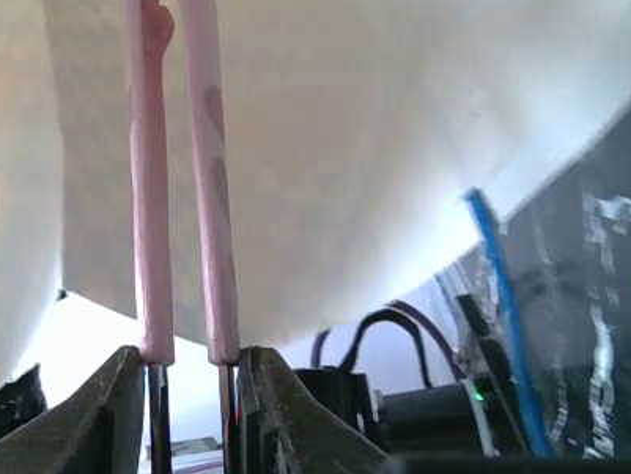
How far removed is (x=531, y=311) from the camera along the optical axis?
0.291 m

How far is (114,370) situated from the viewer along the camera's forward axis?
0.119m

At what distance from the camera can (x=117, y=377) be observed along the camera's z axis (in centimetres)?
11.5

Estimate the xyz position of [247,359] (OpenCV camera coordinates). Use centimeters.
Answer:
(-1.3, 2.4, 12.9)

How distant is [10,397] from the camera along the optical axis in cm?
30.0

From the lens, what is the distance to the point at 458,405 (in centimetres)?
36.5

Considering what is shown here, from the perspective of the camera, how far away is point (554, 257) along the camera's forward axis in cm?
24.6

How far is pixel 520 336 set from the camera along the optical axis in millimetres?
320

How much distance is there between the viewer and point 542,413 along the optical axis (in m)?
0.305

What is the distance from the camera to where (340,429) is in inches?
3.78

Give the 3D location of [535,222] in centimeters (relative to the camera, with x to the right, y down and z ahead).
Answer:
(7.9, -0.5, 26.1)
